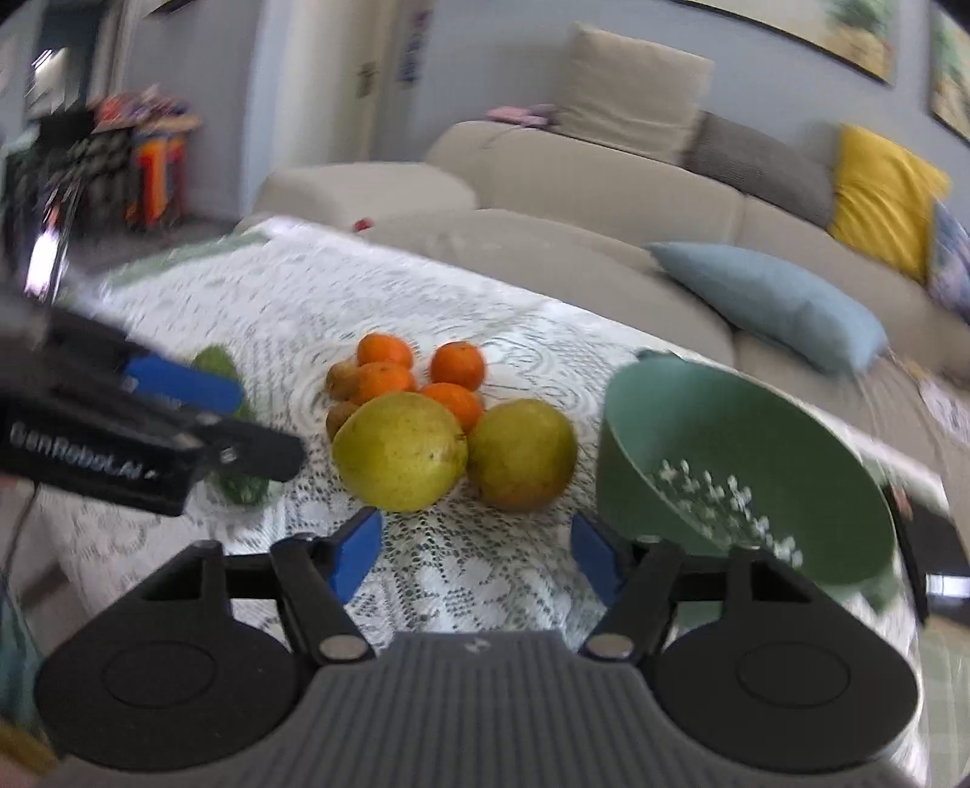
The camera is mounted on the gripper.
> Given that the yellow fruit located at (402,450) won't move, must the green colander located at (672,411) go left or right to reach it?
left
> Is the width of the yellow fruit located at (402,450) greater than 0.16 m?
no
